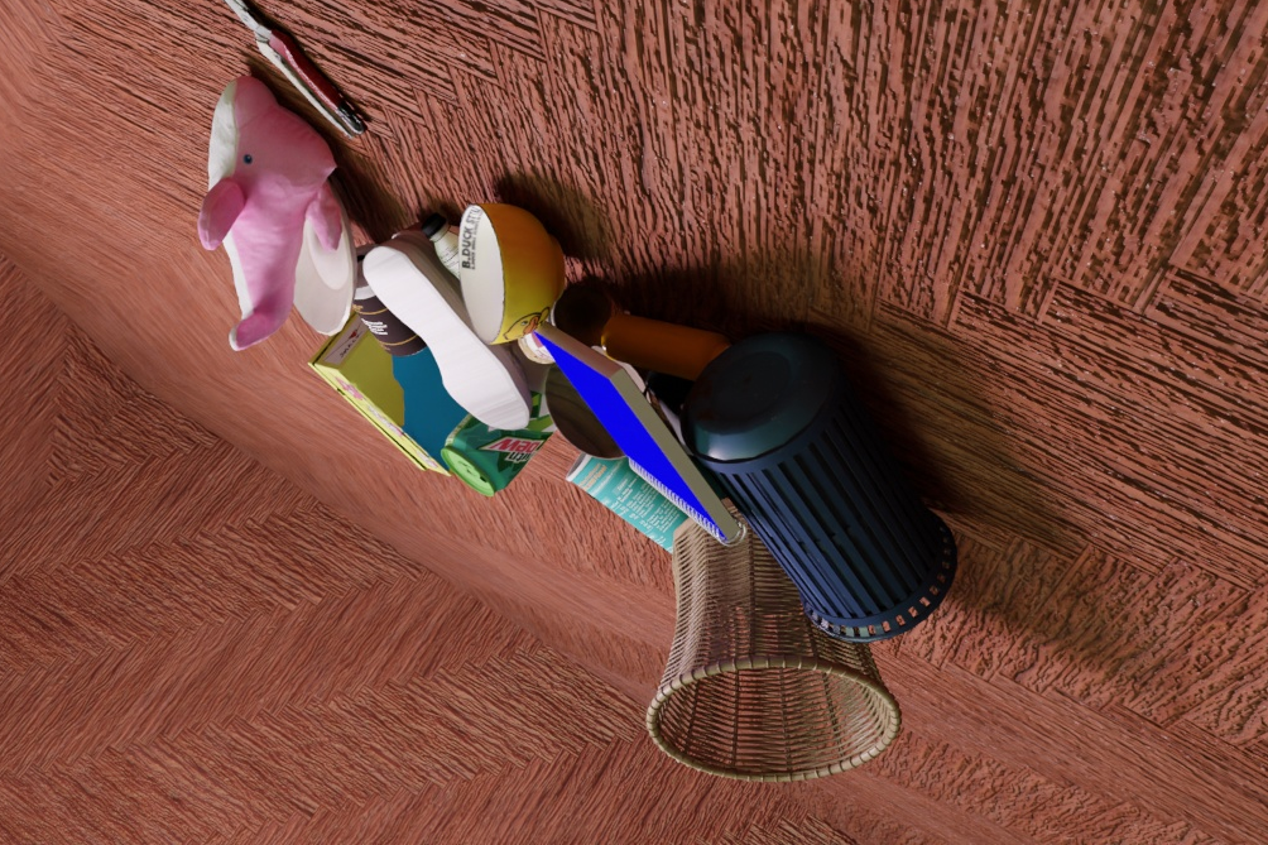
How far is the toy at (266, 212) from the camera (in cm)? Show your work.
Edges: (236, 77), (283, 323)
Real size: about 24.1 cm
Size in pixels = sqrt((283 - 236)^2 + (323 - 77)^2) = 250 px
Focal length: about 1160 px
Distance from the camera = focal length * real size / size in pixels = 1160 * 24.1 / 250 = 111.8 cm
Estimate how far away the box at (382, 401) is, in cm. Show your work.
Edges: (317, 351), (450, 473)
Real size: about 22.4 cm
Size in pixels = sqrt((450 - 317)^2 + (473 - 351)^2) = 180 px
Distance from the camera = focal length * real size / size in pixels = 1160 * 22.4 / 180 = 144.4 cm
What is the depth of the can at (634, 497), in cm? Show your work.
Edges: (578, 455), (678, 529)
Real size: about 13.0 cm
Size in pixels = sqrt((678 - 578)^2 + (529 - 455)^2) = 124 px
Distance from the camera = focal length * real size / size in pixels = 1160 * 13.0 / 124 = 121.6 cm
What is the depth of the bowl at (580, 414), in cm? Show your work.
Edges: (549, 371), (617, 459)
Real size: about 10.9 cm
Size in pixels = sqrt((617 - 549)^2 + (459 - 371)^2) = 111 px
Distance from the camera = focal length * real size / size in pixels = 1160 * 10.9 / 111 = 113.9 cm
